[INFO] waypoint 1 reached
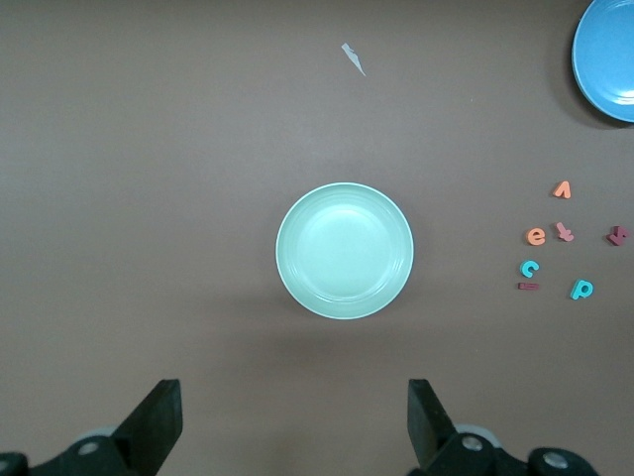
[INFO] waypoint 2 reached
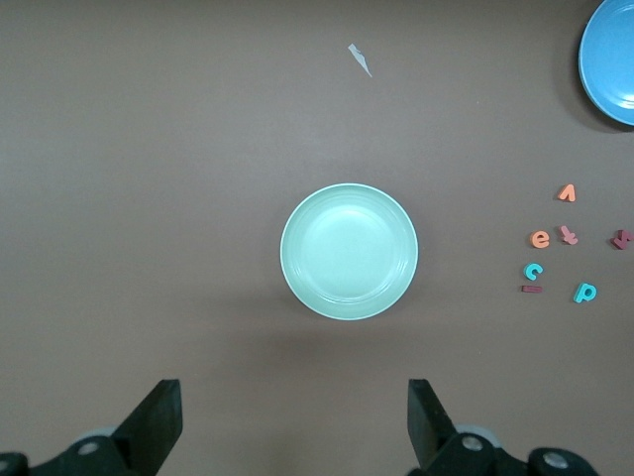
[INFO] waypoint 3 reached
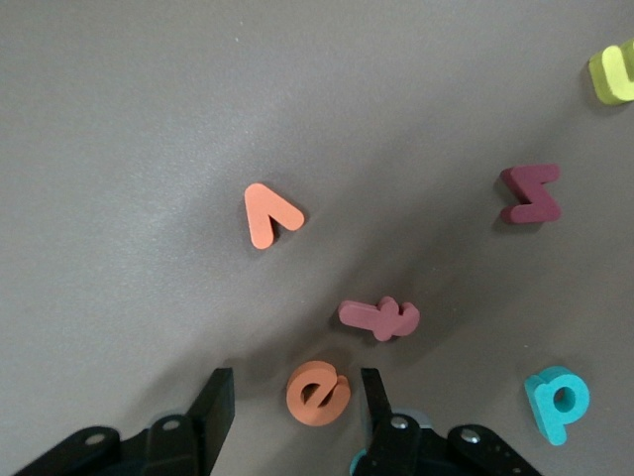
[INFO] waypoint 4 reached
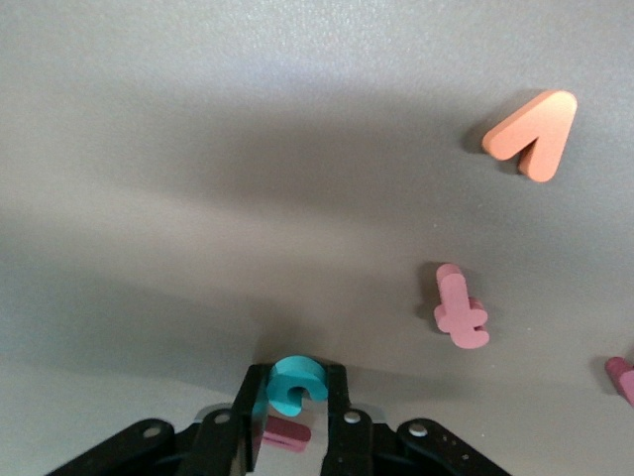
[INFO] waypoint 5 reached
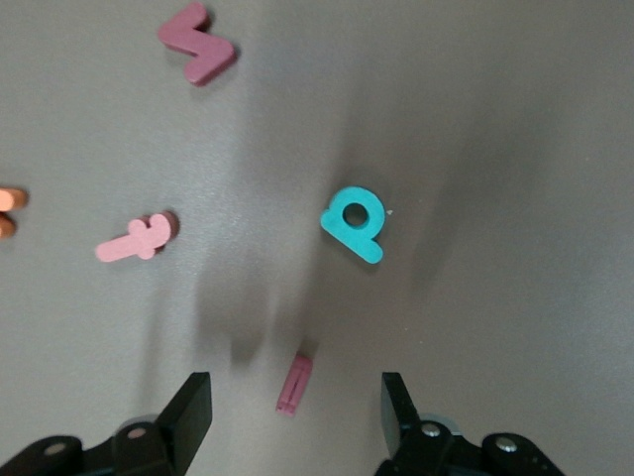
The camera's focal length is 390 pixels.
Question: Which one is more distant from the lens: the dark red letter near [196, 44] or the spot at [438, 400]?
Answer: the spot at [438, 400]

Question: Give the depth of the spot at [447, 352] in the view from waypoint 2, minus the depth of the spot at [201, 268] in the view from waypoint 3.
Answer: 432 millimetres

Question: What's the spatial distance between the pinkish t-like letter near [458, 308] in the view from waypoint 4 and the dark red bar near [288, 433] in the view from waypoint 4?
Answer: 93 millimetres

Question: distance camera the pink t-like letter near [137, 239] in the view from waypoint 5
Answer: 162 millimetres

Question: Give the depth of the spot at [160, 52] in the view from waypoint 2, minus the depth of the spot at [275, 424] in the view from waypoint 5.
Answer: 367 millimetres

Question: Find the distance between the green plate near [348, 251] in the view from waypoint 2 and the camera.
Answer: 571 millimetres

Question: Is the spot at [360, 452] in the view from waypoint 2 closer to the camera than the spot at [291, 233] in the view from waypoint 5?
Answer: no

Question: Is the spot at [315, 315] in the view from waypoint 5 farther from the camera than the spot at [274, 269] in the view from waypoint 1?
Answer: no

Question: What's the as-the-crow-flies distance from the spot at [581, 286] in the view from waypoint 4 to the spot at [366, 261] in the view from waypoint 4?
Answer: 78 millimetres

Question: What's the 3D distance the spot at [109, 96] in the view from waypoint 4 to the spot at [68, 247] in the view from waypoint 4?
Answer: 58 millimetres

